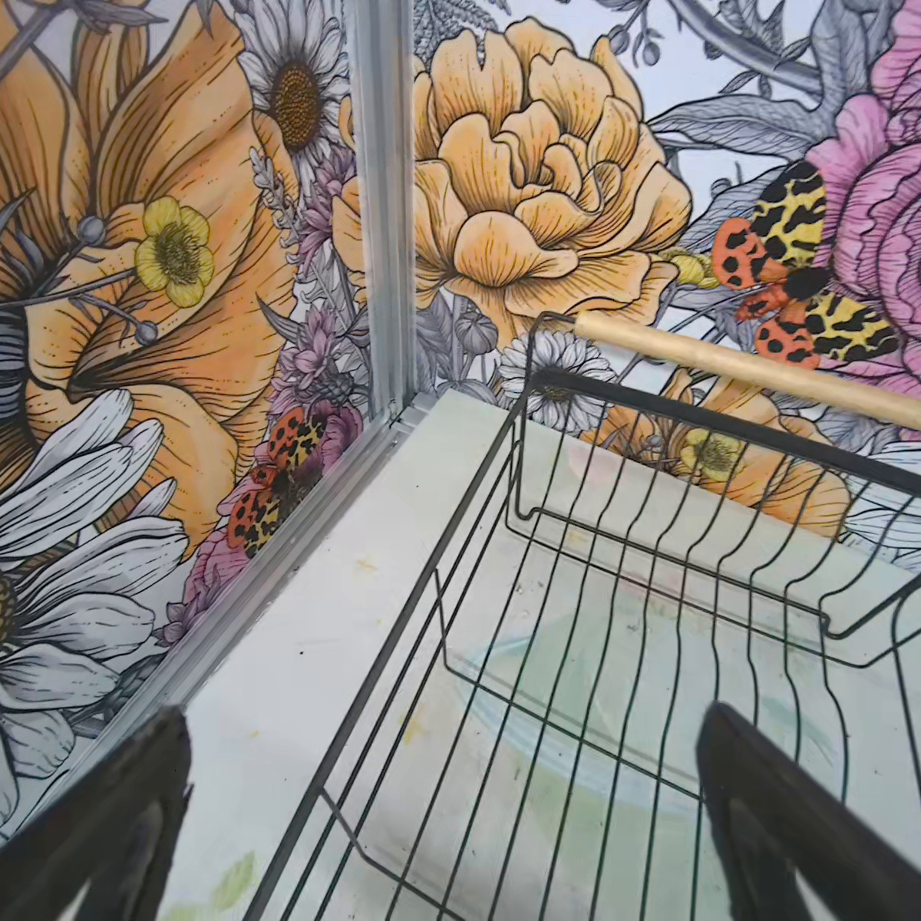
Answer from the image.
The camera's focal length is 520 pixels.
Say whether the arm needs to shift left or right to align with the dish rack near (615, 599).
right
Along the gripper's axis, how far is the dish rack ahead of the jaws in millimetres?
282 mm
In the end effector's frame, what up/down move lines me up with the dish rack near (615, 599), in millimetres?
down by 227 mm
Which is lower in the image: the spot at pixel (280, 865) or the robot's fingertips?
the spot at pixel (280, 865)
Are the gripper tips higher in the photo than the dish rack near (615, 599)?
no
